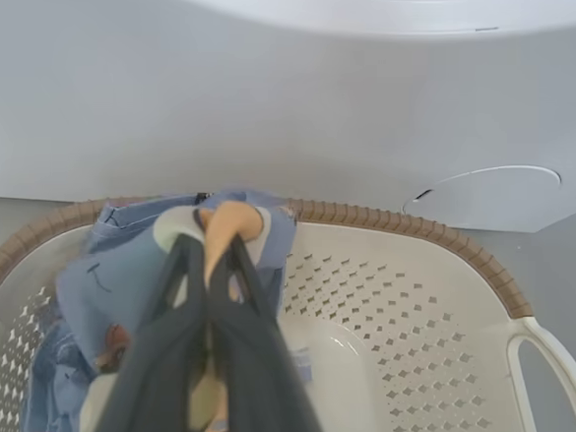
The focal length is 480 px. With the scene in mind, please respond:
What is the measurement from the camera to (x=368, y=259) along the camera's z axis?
311 mm

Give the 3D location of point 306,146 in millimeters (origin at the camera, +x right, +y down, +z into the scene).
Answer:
(11, -43, 297)

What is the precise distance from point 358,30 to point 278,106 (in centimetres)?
6.3

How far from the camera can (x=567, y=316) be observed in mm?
462

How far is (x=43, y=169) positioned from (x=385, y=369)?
0.269 m

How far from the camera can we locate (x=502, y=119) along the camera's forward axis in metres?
0.291

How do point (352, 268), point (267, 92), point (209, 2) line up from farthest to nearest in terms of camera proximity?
1. point (352, 268)
2. point (267, 92)
3. point (209, 2)

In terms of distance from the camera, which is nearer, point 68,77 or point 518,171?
point 68,77

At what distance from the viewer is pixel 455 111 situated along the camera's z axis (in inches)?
10.99

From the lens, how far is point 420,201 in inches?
15.70

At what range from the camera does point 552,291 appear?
18.41 inches

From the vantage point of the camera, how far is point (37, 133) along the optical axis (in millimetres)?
253

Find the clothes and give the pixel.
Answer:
(105,289)

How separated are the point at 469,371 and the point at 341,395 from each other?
3.89 inches

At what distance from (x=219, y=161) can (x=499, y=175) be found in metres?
0.204

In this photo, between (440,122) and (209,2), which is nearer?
(209,2)

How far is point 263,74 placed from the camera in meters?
0.228

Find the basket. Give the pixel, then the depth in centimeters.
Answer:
(431,365), 33.1 centimeters

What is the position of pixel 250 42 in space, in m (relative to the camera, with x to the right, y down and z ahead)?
(-0.016, -0.076, 0.206)
